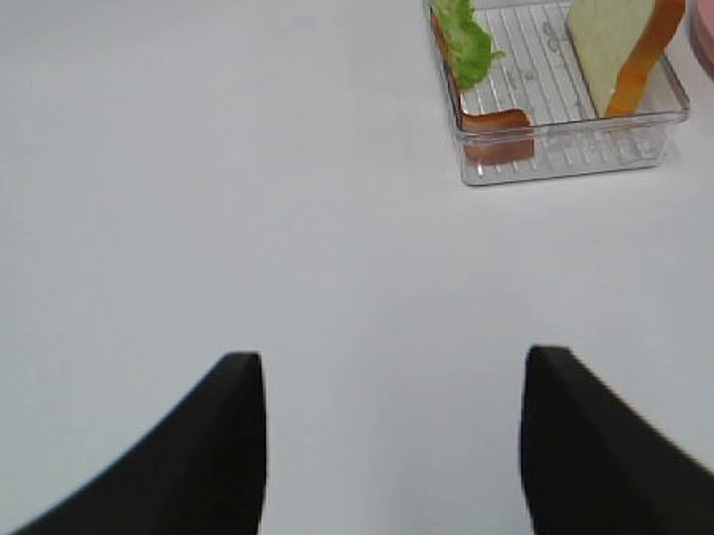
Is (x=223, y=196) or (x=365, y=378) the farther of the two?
(x=223, y=196)

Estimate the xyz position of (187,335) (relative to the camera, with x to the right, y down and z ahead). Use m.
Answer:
(-0.089, 0.035, 0.421)

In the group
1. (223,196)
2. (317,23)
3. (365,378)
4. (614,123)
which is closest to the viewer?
(365,378)

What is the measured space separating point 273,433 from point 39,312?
0.495ft

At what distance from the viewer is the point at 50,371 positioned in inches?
16.33

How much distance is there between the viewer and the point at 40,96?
54.1 cm

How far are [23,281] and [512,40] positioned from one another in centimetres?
35.4

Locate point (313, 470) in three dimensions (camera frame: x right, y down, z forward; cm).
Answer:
(-2.0, 9.3, 37.3)

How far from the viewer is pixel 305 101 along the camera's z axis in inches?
20.58

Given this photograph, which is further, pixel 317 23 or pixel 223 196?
pixel 317 23

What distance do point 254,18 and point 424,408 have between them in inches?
13.32

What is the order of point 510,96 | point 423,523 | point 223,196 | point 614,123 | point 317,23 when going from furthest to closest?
point 317,23 → point 510,96 → point 223,196 → point 614,123 → point 423,523

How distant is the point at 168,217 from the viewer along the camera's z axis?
1.543 feet

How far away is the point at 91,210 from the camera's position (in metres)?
0.48

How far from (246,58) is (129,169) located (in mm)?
122

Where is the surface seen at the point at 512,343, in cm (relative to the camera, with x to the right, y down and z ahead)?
(7.9, 3.9, 40.4)

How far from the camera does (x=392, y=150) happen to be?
49.1cm

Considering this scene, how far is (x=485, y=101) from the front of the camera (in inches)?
20.15

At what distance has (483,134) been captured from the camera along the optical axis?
42.8 centimetres

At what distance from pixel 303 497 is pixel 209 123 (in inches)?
10.17

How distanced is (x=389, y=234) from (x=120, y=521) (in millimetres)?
379

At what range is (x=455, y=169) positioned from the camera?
47.8 centimetres

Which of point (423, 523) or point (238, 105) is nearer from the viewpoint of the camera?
point (423, 523)
